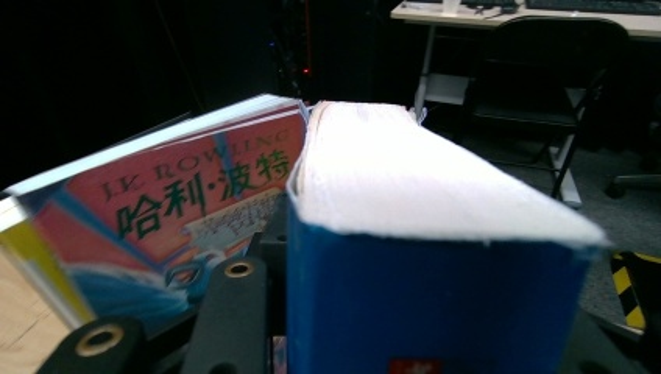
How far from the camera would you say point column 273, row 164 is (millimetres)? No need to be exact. 239
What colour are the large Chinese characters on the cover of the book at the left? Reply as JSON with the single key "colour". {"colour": "green"}
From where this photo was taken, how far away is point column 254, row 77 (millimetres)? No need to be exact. 1484
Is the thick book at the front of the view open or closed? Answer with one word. Closed
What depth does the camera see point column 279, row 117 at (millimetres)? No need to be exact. 223
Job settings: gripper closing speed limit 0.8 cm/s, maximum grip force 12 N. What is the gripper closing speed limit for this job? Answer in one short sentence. The gripper closing speed limit is 0.8 cm/s.
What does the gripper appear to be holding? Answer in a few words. A thick blue book
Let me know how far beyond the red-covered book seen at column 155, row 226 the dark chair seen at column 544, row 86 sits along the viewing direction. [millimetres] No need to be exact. 1295
